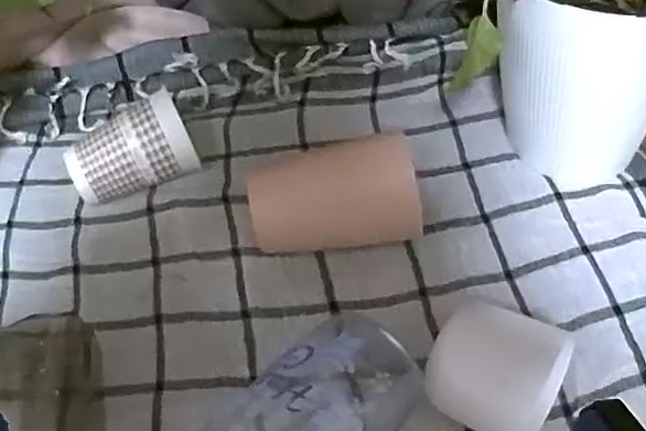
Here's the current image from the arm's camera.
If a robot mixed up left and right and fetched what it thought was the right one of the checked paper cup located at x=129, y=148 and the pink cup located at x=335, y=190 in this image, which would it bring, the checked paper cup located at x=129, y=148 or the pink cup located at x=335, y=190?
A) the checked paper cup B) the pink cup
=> A)
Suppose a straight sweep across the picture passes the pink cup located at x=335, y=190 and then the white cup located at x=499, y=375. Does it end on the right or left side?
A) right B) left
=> A)
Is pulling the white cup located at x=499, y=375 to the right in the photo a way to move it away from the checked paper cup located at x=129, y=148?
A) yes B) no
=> A)
